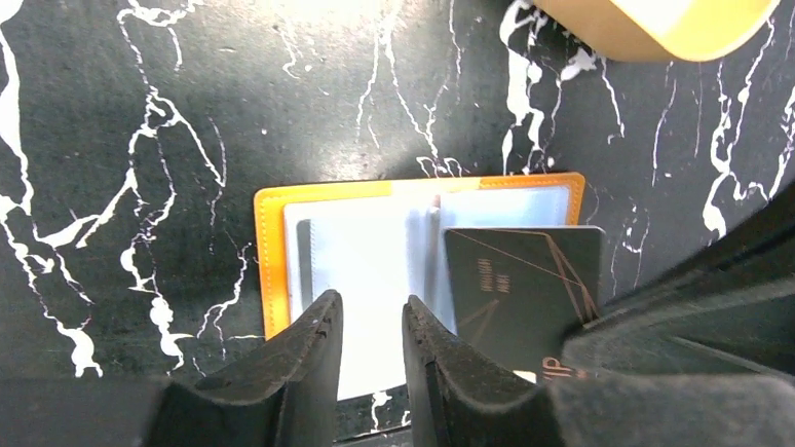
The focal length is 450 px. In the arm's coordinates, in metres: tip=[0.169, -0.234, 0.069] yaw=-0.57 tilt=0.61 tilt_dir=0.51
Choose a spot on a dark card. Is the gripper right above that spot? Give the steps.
Dark card: at (522, 271)
Going straight down, the gripper lands at: (334, 252)
Offset right in the image ≈ 0.057 m
Offset up in the image ≈ 0.006 m (measured parallel to the ground, though from here the point appears below the landing spot)
Image right, in the arm's axes = (cos(yaw), sin(yaw)) = (cos(-0.57), sin(-0.57)) = (0.842, -0.540)
Image up, in the arm's axes = (-sin(yaw), cos(yaw)) = (0.540, 0.842)
Move = offset right × image right + offset up × image up = 0.057 × (0.842, -0.540) + 0.006 × (0.540, 0.842) = (0.051, -0.026) m
Target = tip + move = (0.169, -0.234) + (0.051, -0.026) = (0.220, -0.260) m
Length of the move = √(0.051² + (-0.026)²) = 0.057 m
Lined up (within 0.02 m)? 0.057 ≥ 0.02, so no
